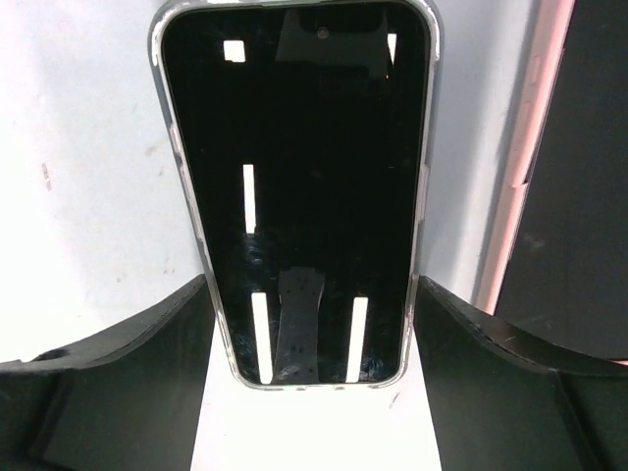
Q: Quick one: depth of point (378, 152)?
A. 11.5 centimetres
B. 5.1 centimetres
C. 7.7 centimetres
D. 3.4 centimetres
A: A
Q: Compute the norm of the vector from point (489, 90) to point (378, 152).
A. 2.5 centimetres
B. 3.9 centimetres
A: B
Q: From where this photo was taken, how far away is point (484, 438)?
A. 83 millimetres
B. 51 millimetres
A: A
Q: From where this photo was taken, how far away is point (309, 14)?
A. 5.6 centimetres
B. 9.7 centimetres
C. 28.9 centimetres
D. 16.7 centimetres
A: B
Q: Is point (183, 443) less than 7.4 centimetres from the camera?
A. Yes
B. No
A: B
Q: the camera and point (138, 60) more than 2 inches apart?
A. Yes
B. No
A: A
